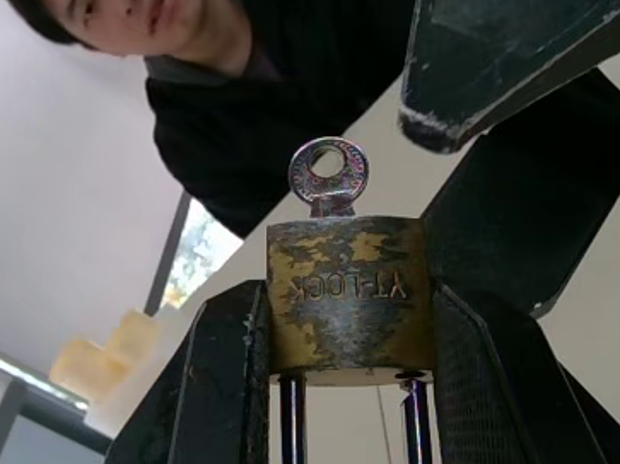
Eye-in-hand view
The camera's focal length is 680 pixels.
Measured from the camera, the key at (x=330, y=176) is 11.3 centimetres away.
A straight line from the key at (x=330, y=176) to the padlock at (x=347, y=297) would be 2.7 centimetres long.
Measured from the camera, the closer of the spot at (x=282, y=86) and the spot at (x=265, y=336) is the spot at (x=265, y=336).
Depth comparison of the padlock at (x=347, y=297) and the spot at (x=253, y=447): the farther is the padlock at (x=347, y=297).
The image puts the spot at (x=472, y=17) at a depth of 7.7 centimetres.
